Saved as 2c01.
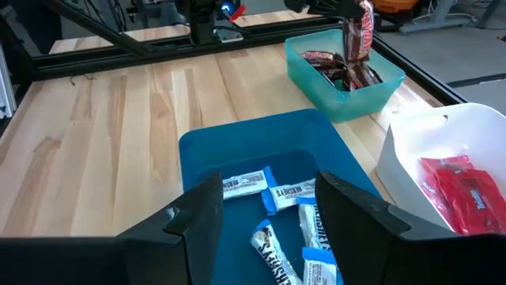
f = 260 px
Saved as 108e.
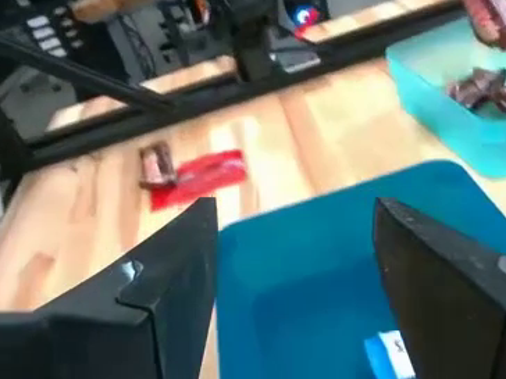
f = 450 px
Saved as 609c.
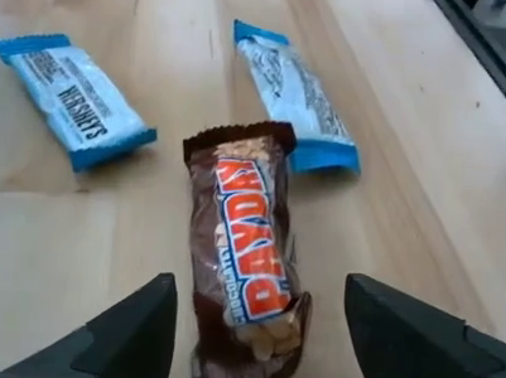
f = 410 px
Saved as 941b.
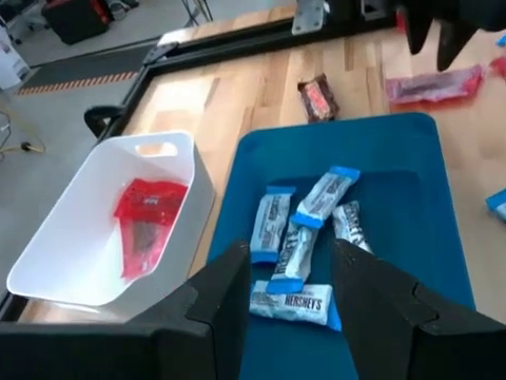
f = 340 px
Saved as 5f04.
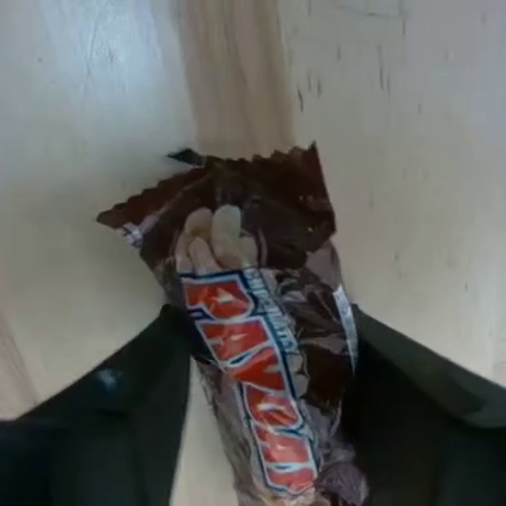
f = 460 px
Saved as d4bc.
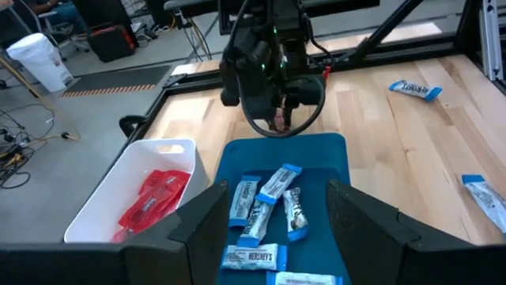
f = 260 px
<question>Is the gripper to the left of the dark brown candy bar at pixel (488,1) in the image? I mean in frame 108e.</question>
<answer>Yes.</answer>
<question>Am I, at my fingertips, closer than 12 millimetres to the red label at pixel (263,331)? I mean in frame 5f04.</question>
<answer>No.</answer>
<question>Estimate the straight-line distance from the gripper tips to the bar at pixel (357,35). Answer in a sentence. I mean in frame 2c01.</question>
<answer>Measured at the fingertips, my distance to the bar at pixel (357,35) is 353 millimetres.</answer>
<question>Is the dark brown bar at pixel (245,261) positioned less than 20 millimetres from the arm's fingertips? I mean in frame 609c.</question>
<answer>Yes.</answer>
